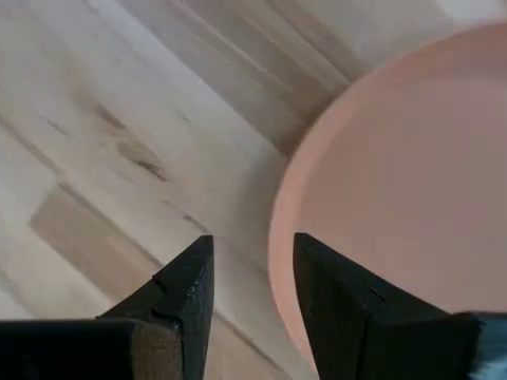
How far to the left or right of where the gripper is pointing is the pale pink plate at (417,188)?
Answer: 82mm to the right or so.
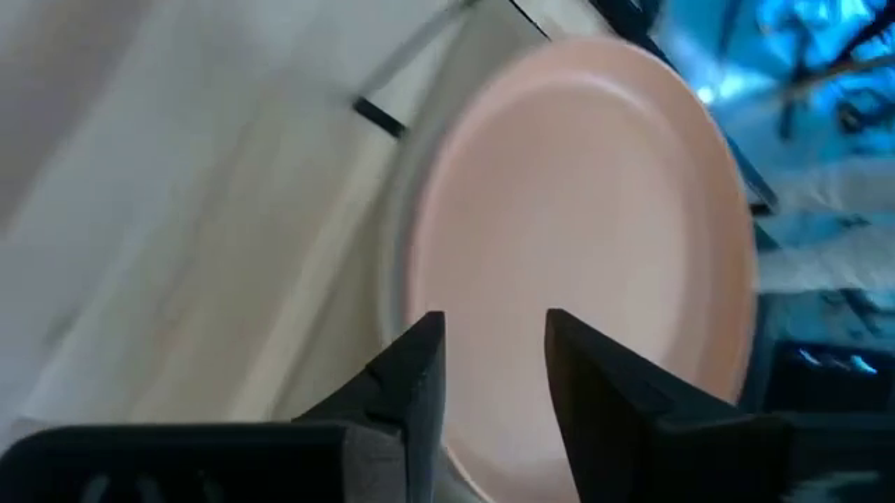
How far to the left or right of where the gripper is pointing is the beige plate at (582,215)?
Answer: 48mm to the right or so.
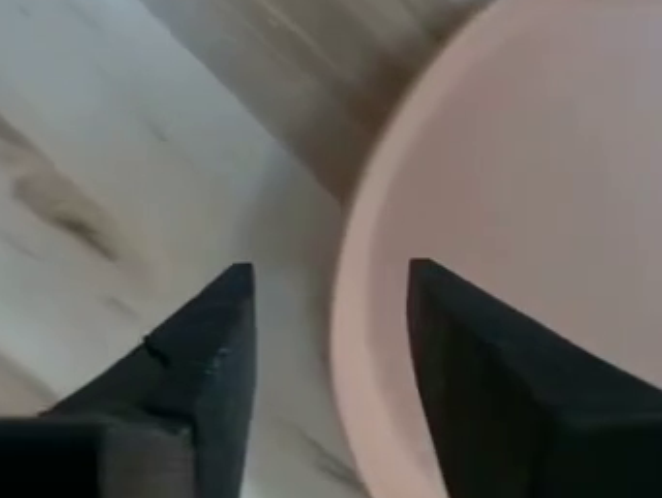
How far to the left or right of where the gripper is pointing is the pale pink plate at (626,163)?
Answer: 80mm to the right or so.
